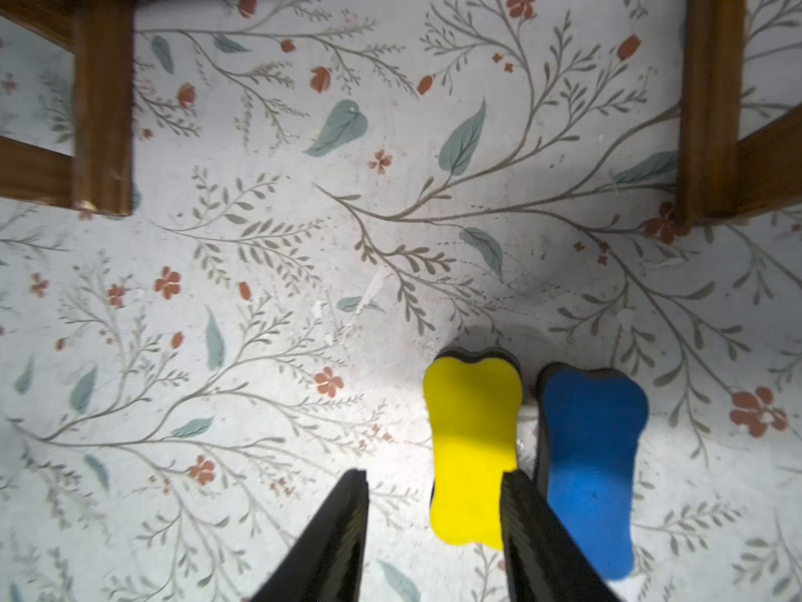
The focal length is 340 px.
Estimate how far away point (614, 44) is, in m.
0.140
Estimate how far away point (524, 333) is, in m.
0.150
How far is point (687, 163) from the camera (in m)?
0.125
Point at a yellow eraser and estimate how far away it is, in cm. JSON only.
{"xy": [468, 443], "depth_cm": 13.5}
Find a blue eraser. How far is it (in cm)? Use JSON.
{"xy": [590, 459], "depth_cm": 12.5}
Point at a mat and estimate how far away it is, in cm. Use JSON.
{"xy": [232, 314], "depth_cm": 17.8}
